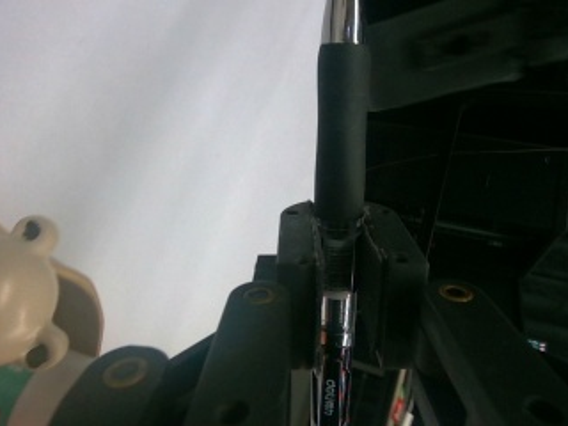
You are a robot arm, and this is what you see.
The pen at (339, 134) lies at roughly 8.1 cm from the camera.
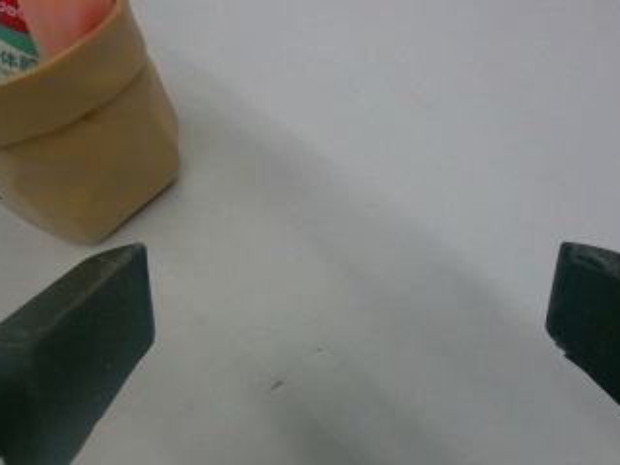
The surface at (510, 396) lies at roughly 13.9 cm from the camera.
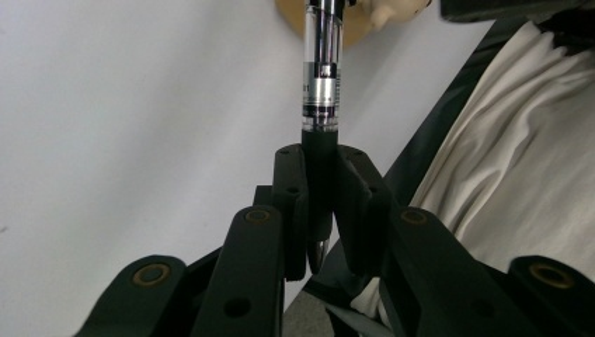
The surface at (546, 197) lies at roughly 27.0 cm from the camera.
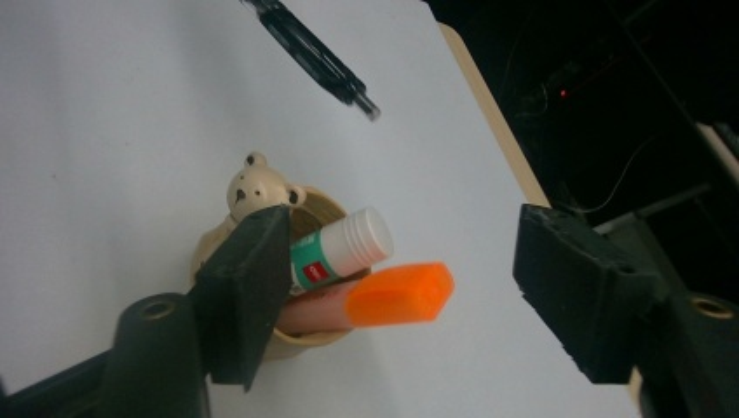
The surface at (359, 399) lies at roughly 23.5 cm from the camera.
